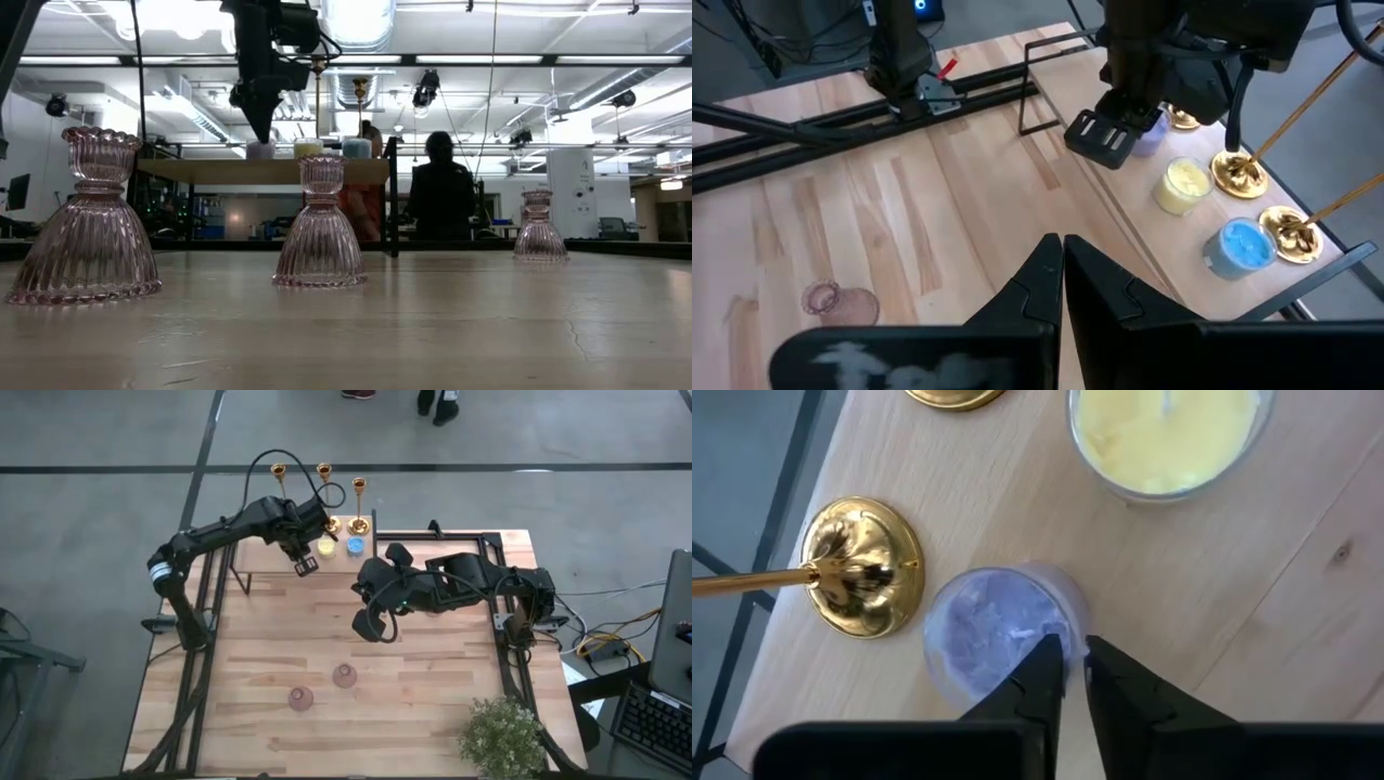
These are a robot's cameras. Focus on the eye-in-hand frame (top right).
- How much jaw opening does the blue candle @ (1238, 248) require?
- 6.3 cm
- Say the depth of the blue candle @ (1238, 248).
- 33.4 cm
